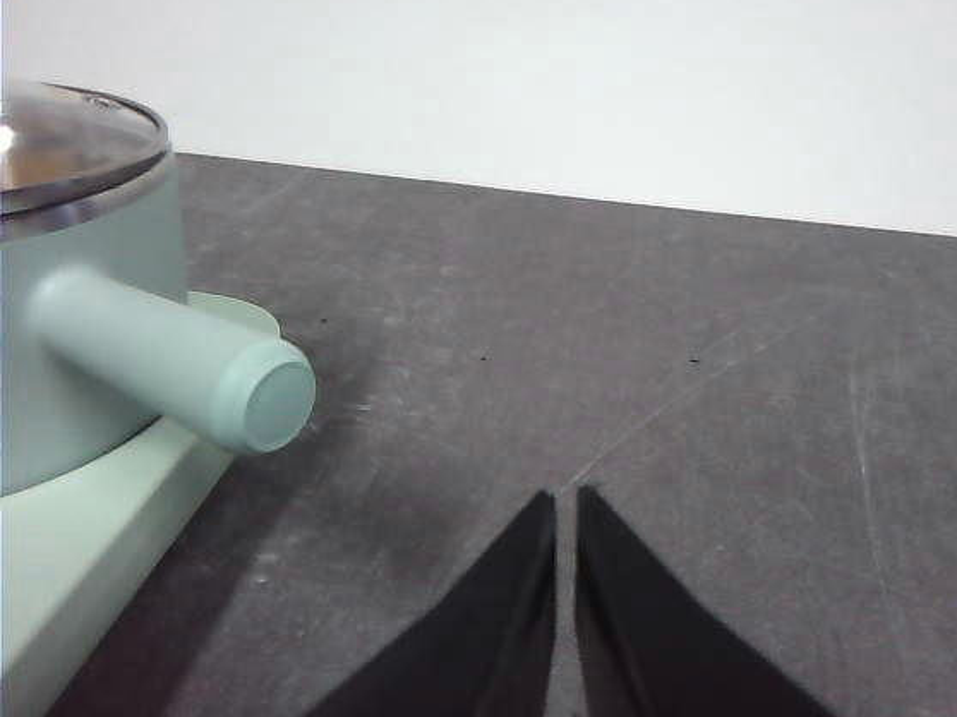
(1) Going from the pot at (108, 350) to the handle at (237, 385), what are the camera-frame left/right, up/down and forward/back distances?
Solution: 1.7 inches to the right; 0.3 inches down; 0.8 inches back
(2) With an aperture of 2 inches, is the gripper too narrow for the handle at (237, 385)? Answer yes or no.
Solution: no
